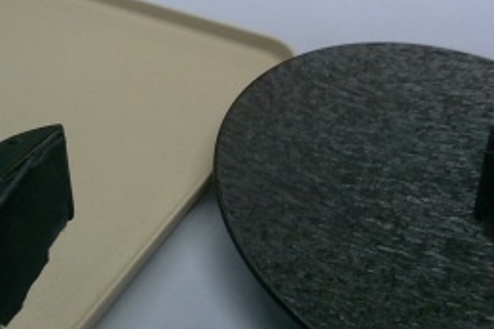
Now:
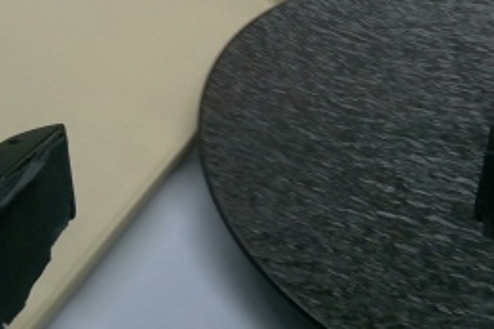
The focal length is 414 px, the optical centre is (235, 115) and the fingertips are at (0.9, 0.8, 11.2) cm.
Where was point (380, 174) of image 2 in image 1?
[380, 213]
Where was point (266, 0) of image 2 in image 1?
[272, 59]
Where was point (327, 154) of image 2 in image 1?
[331, 195]
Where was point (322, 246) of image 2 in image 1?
[328, 276]
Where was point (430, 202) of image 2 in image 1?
[425, 238]
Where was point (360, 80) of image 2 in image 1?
[358, 129]
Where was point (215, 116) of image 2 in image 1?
[229, 160]
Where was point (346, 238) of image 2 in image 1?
[350, 269]
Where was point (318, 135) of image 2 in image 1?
[322, 178]
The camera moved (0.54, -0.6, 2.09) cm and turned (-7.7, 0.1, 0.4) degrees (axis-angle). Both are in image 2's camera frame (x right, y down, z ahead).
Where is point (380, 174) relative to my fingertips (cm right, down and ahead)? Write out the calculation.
Match in image 1: (380, 213)
Lens distortion: small
Without the rotation = (380, 213) rotated by (7.7, -0.1, -0.4) degrees = (376, 155)
Parallax in y = 155 - 174 = -19 px
Pixels from centre = 155 - 115 = 40 px
Depth = (focal length * move down - pixels from centre * move ahead) / parallax = (414 * (-0.6) - 40 * 2.09) / (-19) = (-248.4 - 83.6) / (-19) = -332 / (-19) = 17.5 cm
Right of the camera = (x - centre x) * depth / focal length = (380 - 235) * 17.5 / 414 = 6.1 cm
Down from the camera = (y - centre y) * depth / focal length = (174 - 115) * 17.5 / 414 = 2.5 cm
From the fingertips = (right, down, depth) - fingertips = (6.1, 2.5, 17.5) - (0.9, 0.8, 11.2) = (5.2, 1.7, 6.3) cm
Between the fingers? no
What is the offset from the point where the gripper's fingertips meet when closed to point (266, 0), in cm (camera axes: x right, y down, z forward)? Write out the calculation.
Match in image 1: (272, 59)
Lens distortion: small
Without the rotation = (272, 59) rotated by (7.7, -0.1, -0.4) degrees = (272, 1)
Parallax in x = 272 - 266 = 6 px, too small to triangulate
Estimated depth ≈ 26.1 cm
Right of the camera = (x - centre x) * depth / focal length = (266 - 235) * 26.1 / 414 = 2.0 cm
Down from the camera = (y - centre y) * depth / focal length = (0 - 115) * 26.1 / 414 = -7.2 cm
From the fingertips = (right, down, depth) - fingertips = (2.0, -7.2, 26.1) - (0.9, 0.8, 11.2) = (1.1, -8.0, 14.9) cm
Between the fingers? no
